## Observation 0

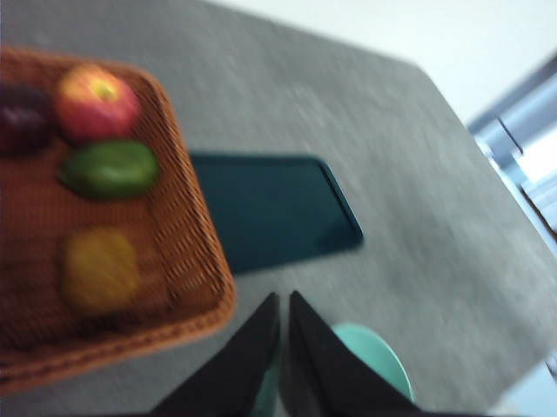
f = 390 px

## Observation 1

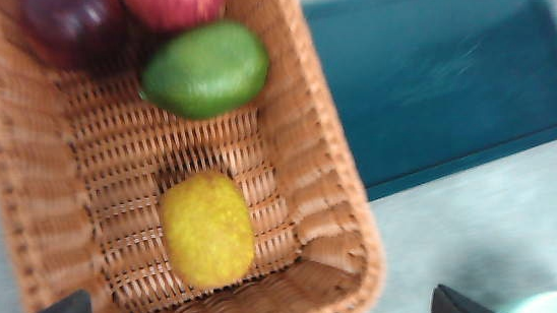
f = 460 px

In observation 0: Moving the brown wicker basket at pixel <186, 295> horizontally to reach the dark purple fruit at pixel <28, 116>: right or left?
Left
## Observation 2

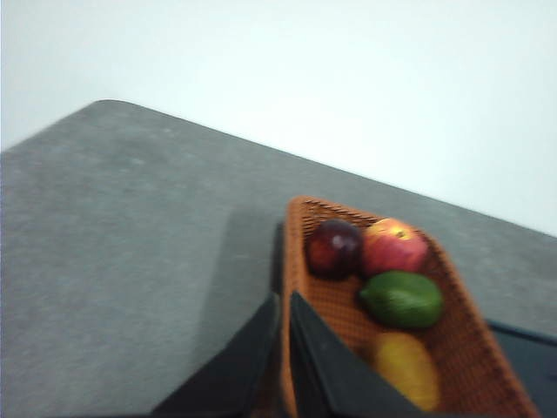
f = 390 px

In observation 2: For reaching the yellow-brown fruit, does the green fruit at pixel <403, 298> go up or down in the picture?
Down
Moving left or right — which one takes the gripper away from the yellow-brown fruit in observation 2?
Left
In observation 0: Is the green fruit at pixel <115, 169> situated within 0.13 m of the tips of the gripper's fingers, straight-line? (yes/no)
No
